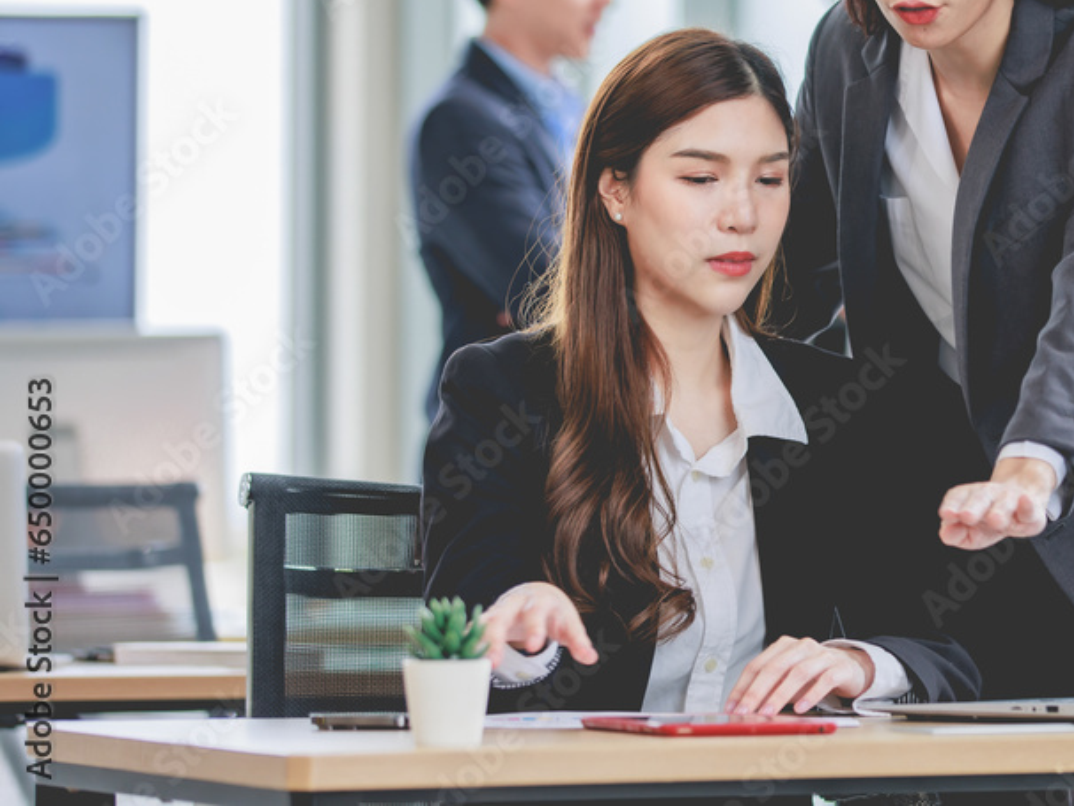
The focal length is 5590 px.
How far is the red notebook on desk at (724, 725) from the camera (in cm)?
415.0
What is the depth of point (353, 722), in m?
4.25
